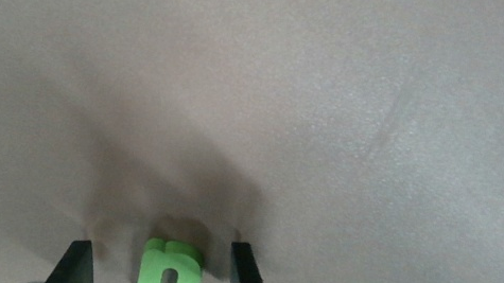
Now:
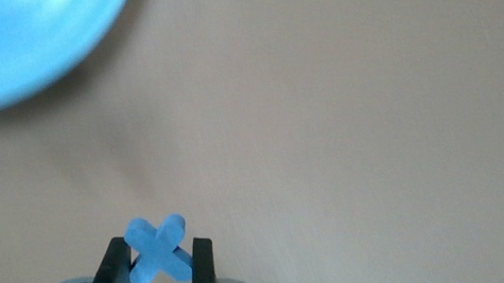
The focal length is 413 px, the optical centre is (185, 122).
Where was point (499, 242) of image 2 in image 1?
out of view
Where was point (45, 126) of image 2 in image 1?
out of view
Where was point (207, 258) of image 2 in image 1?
on the gripper
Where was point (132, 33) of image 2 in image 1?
out of view
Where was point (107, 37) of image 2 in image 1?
out of view
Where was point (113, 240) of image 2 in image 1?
on the gripper
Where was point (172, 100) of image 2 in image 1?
out of view
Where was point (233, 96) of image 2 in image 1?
out of view
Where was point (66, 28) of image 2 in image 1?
out of view
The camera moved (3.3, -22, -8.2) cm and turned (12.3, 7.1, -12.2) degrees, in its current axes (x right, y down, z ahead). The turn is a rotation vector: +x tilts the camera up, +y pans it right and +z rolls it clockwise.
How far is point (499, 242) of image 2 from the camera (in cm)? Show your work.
Same point in image 1: out of view, so can't triangulate
Depth by eye ≈ 23.6 cm
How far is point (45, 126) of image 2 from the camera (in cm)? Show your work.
Same point in image 1: out of view, so can't triangulate
Depth by eye ≈ 21.7 cm
